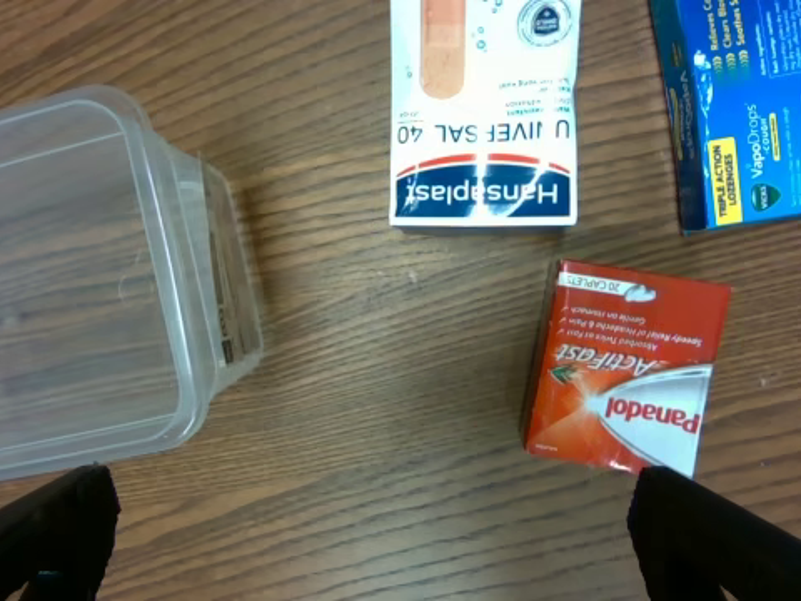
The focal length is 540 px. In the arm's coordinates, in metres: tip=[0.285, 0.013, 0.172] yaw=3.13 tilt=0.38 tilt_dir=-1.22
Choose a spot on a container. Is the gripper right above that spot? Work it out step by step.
Container: pixel (42, 252)
Going straight down, the gripper lands at: (419, 342)
Offset right in the picture ≈ -0.217 m
Offset up in the picture ≈ 0.045 m
Picture right, in the arm's axes = (cos(yaw), sin(yaw)) = (cos(3.13), sin(3.13)) = (-1.000, 0.012)
Picture up, in the arm's axes = (-sin(yaw), cos(yaw)) = (-0.012, -1.000)
Move = offset right × picture right + offset up × picture up = -0.217 × (-1.000, 0.012) + 0.045 × (-0.012, -1.000) = (0.216, -0.048) m
Goal = tip + move = (0.285, 0.013) + (0.216, -0.048) = (0.501, -0.035) m
Length of the move = √(0.216² + (-0.048)²) = 0.221 m
Lined up (within 0.02 m)? 0.221 ≥ 0.02, so no
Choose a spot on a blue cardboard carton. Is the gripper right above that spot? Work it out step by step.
Blue cardboard carton: pixel (783, 75)
Going straight down, the gripper lands at: (419, 342)
Offset right in the picture ≈ 0.145 m
Offset up in the picture ≈ 0.115 m
Picture right, in the arm's axes = (cos(yaw), sin(yaw)) = (cos(3.13), sin(3.13)) = (-1.000, 0.012)
Picture up, in the arm's axes = (-sin(yaw), cos(yaw)) = (-0.012, -1.000)
Move = offset right × picture right + offset up × picture up = 0.145 × (-1.000, 0.012) + 0.115 × (-0.012, -1.000) = (-0.146, -0.113) m
Goal = tip + move = (0.285, 0.013) + (-0.146, -0.113) = (0.139, -0.100) m
Length of the move = √((-0.146)² + (-0.113)²) = 0.185 m
Lined up (within 0.02 m)? 0.185 ≥ 0.02, so no
